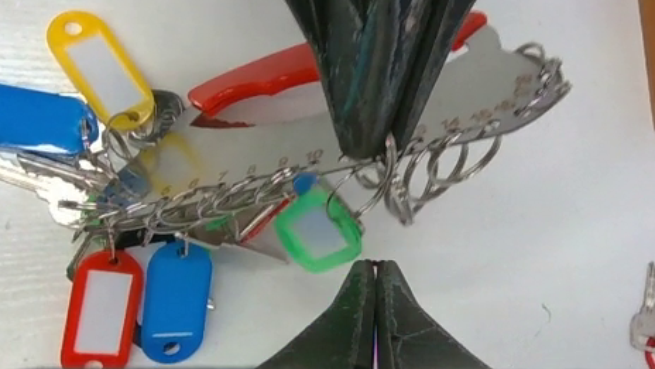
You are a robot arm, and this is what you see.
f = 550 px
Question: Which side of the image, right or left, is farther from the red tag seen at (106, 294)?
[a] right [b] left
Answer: a

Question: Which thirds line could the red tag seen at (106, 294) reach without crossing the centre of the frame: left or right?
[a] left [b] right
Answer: a

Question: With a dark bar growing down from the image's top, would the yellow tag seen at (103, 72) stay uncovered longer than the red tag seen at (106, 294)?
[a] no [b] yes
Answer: a

